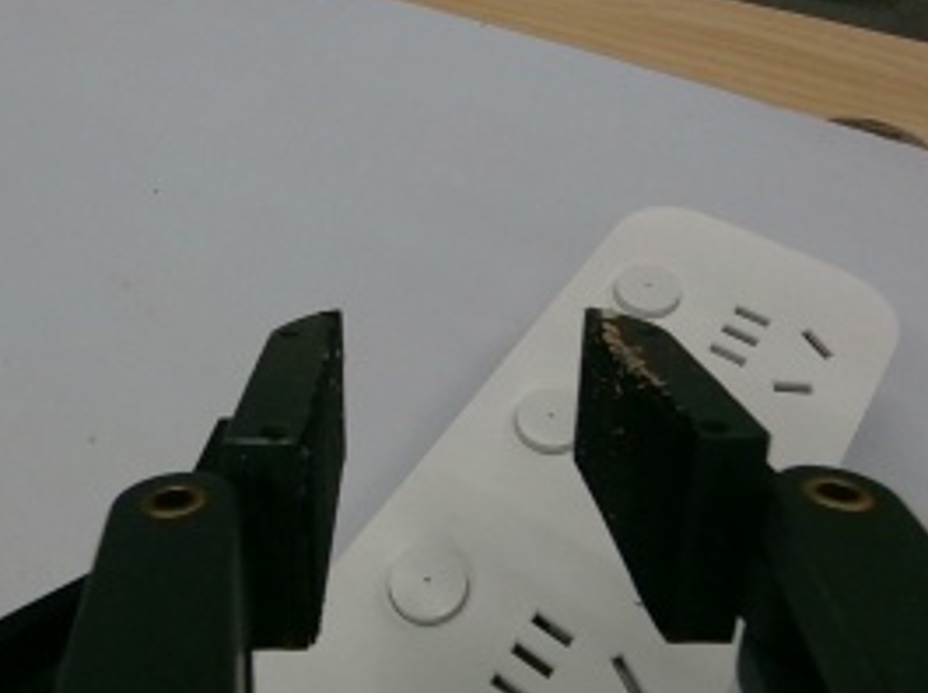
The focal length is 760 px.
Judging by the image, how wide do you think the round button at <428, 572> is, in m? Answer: Roughly 0.014 m.
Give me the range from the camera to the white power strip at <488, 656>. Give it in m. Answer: Roughly 0.131 m.
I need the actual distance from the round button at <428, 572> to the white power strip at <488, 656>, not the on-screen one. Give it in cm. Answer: Roughly 1.8 cm.
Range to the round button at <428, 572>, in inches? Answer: Roughly 5.5 in.
